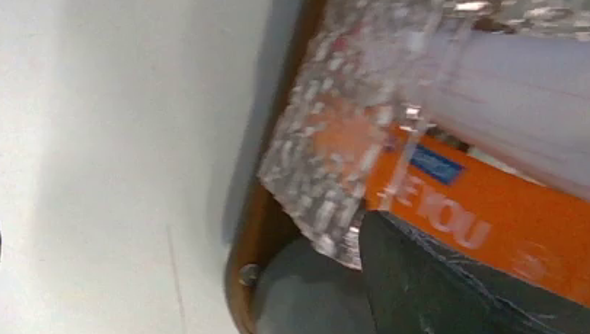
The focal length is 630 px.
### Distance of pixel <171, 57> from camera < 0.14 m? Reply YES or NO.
NO

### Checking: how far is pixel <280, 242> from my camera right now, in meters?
0.29 m

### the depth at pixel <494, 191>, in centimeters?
19 cm

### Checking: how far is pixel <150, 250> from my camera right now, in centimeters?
31 cm

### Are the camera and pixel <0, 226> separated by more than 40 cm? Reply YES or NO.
NO

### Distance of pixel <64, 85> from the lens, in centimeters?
26 cm

